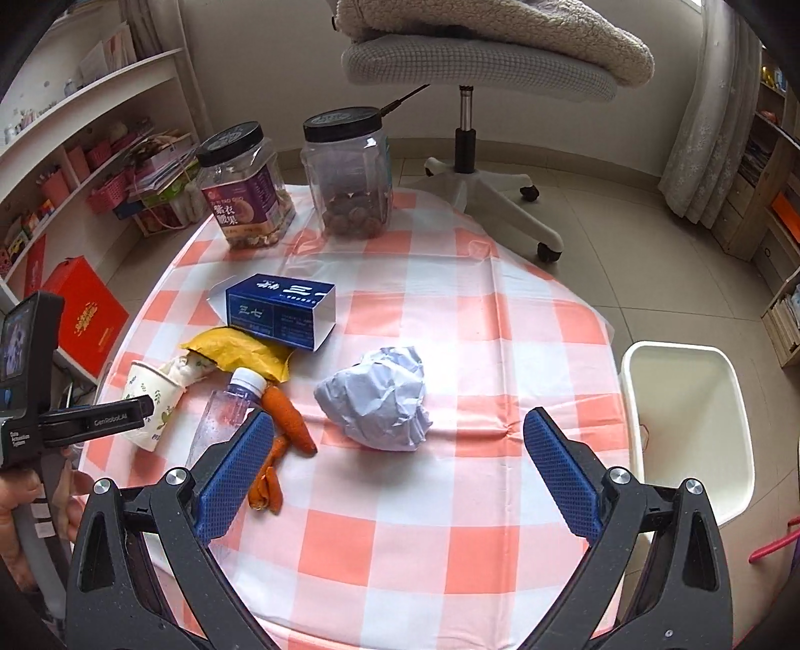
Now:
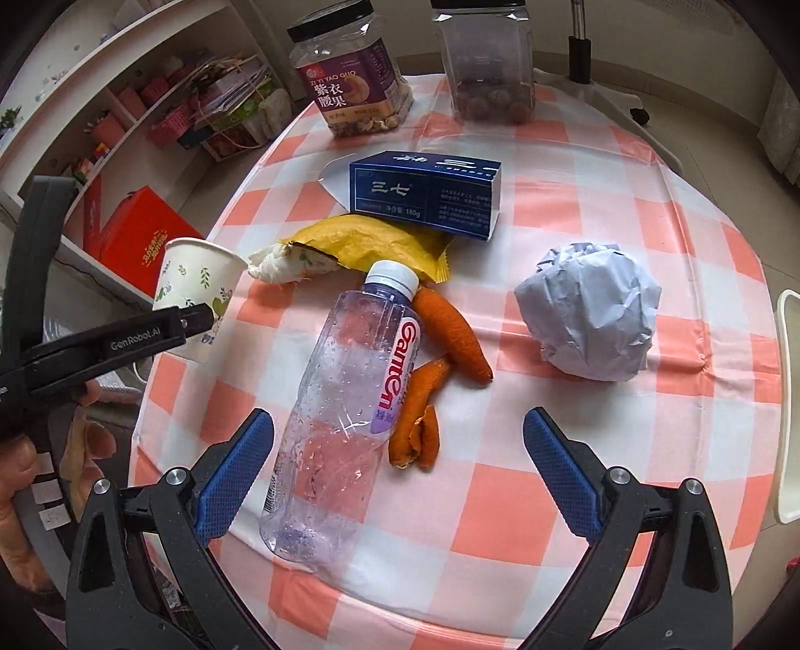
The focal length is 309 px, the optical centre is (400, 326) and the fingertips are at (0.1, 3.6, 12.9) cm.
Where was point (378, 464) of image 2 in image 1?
[245, 507]
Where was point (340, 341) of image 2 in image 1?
[219, 421]
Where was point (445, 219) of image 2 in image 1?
[285, 336]
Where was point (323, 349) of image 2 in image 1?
[206, 427]
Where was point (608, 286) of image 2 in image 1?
[369, 387]
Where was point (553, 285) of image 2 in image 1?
[330, 389]
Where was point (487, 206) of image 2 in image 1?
[310, 327]
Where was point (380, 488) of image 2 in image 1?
[247, 525]
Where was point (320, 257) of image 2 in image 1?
[207, 361]
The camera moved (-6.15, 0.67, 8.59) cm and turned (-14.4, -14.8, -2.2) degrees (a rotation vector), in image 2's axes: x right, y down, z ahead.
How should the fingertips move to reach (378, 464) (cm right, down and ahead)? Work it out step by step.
Match in image 1: (245, 507)
Lens distortion: too large to triangulate
Depth by eye ≈ 17.5 cm
Right of the camera ≈ -1.3 cm
Down from the camera ≈ 8.4 cm
Offset = (right, down, depth) − fingertips = (-1.3, 8.4, 17.5) − (0.1, 3.6, 12.9) = (-1.4, 4.8, 4.6) cm
Between the fingers? no
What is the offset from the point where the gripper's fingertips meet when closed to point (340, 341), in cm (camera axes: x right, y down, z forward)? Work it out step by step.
Match in image 1: (219, 421)
Lens distortion: too large to triangulate
Depth by eye ≈ 16.4 cm
Right of the camera = (x − centre x) × depth / focal length = (340 − 400) × 16.4 / 309 = -3.2 cm
Down from the camera = (y − centre y) × depth / focal length = (341 − 326) × 16.4 / 309 = 0.8 cm
Offset = (right, down, depth) − fingertips = (-3.2, 0.8, 16.4) − (0.1, 3.6, 12.9) = (-3.3, -2.8, 3.5) cm
Between the fingers? no
